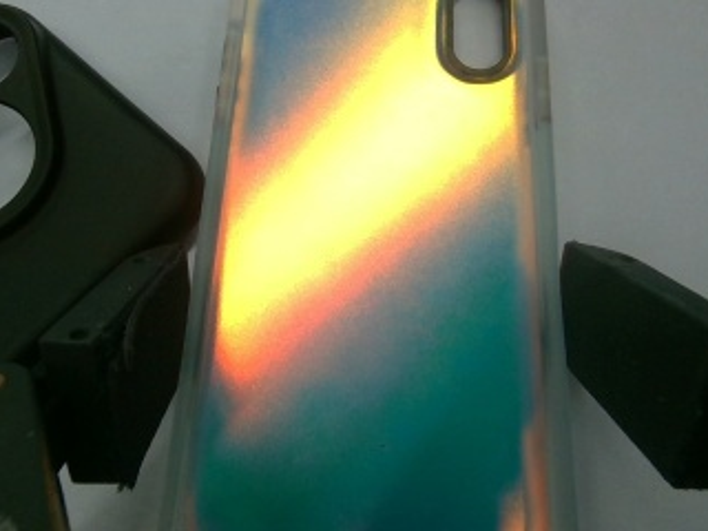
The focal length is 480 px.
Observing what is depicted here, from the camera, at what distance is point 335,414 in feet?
0.279

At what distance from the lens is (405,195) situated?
3.77 inches

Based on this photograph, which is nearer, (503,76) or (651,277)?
(651,277)

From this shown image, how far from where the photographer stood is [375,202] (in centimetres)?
9.5

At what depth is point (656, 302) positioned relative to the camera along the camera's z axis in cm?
7.1

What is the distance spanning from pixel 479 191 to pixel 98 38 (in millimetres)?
103

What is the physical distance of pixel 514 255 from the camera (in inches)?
3.72

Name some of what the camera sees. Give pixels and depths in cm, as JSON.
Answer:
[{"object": "iridescent orange-and-teal phone case", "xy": [375, 275], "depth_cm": 9.2}]

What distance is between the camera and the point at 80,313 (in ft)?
0.215

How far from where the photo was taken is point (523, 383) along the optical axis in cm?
8.8

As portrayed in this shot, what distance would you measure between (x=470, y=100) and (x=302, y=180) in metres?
0.040

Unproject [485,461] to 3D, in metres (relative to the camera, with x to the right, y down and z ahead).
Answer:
(0.023, 0.034, 0.085)

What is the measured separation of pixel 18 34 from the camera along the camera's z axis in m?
0.103

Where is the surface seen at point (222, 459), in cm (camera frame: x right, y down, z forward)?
(-2.3, 3.4, 8.3)

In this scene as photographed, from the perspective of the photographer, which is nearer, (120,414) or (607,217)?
(120,414)

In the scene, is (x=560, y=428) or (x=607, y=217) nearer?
(x=560, y=428)

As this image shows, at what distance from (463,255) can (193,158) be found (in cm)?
5.8
